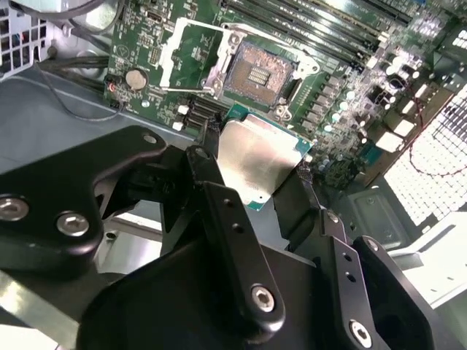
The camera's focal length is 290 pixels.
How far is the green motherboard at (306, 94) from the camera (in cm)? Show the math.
Actual size ≈ 33.1 cm
Endpoints: (106, 94), (433, 94)
Apparent size = 433 − 106 = 327 px
Distance from the camera = focal length × actual size / apparent size = 290 × 33.1 / 327 = 29.4 cm
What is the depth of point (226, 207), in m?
0.085
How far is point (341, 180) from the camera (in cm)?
36.1
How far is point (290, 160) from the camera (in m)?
0.146
